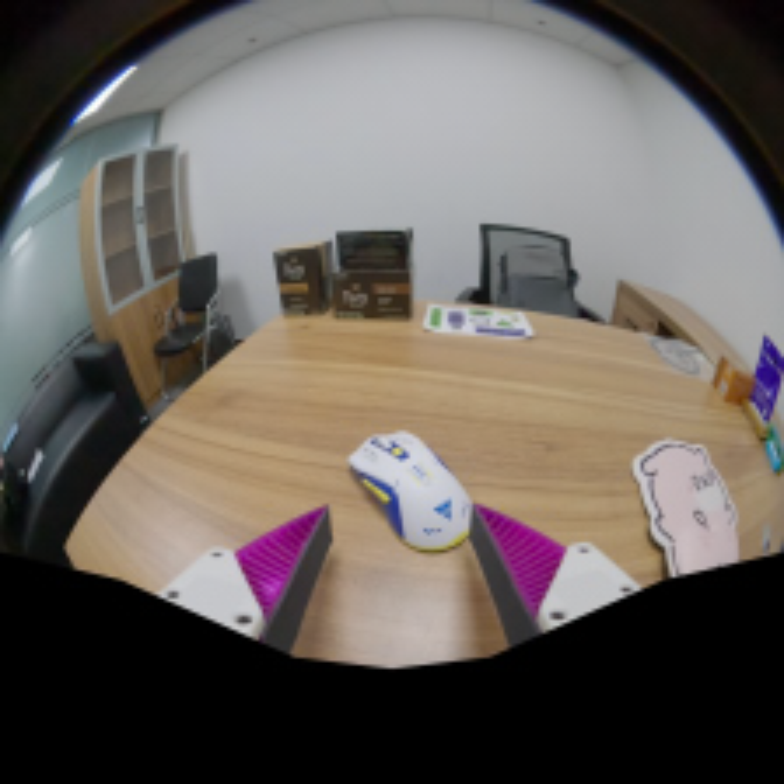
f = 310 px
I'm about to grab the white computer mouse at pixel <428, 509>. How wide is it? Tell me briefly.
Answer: 5.3 centimeters wide.
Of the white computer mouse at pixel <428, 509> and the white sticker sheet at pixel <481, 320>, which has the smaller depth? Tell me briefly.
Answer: The white computer mouse is the nearer one.
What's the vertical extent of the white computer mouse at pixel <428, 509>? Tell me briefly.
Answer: It stands 3.6 centimeters high.
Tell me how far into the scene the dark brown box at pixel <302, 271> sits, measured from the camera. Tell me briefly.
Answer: Its depth is about 55.6 centimeters.
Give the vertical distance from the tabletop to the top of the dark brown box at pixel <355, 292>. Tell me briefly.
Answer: Its top is 8.6 centimeters up.
